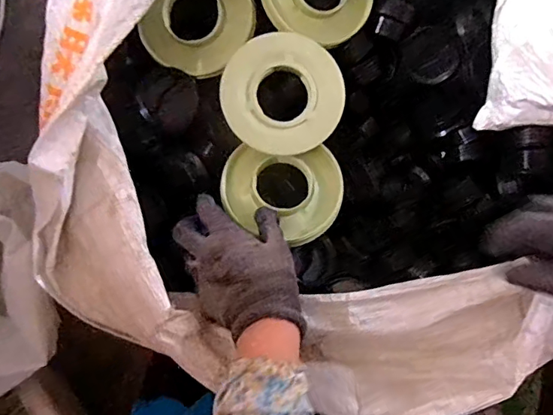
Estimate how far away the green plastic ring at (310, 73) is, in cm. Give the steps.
Opposite edges: (219, 93), (345, 93)
Actual span ≈ 13.6 cm
Span in the image = 345 - 219 = 126 px
Focal length ≈ 500 px
Distance = focal length * actual span / span in the image = 500 * 13.6 / 126 = 54.0 cm
